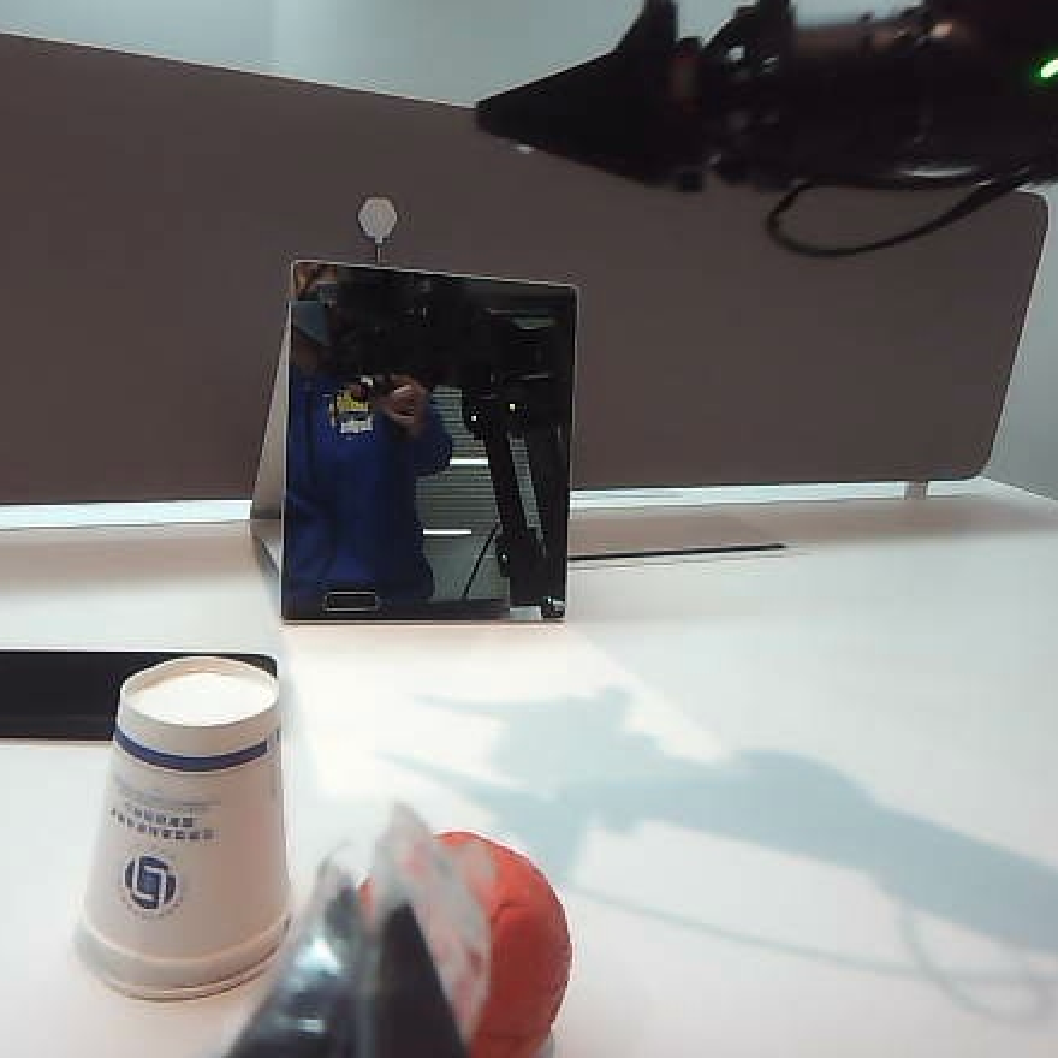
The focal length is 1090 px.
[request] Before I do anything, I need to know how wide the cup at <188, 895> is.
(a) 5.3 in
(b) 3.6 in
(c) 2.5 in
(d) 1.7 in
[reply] (c)
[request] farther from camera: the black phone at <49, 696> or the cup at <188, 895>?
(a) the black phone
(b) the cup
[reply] (a)
